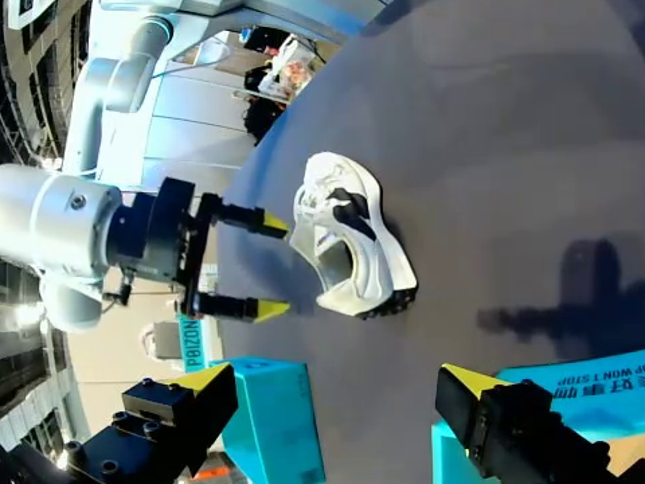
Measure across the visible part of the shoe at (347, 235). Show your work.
Real span ~ 12.1 cm
Edges: (301, 254), (383, 222)
Span in pixels = sqrt((383 - 301)**2 + (254 - 222)**2) = 88 px
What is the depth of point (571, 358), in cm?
19.7
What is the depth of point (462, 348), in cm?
30.2
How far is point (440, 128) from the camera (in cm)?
32.8
